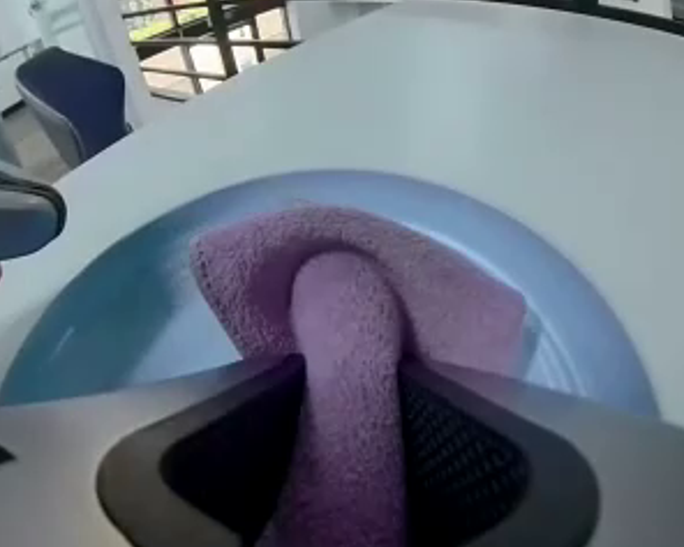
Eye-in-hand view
### What depth does the camera see the point at column 419, row 8 at?
a) 33.3 centimetres
b) 20.1 centimetres
c) 90.9 centimetres
d) 55.0 centimetres
d) 55.0 centimetres

### Less than 6.8 centimetres from the camera: is that where the plate located at column 588, row 331 is?
a) Yes
b) No
b) No

### How far is the point at column 419, row 8 from the plate located at column 588, row 331?
a) 69.8 centimetres
b) 280.2 centimetres
c) 139.9 centimetres
a) 69.8 centimetres

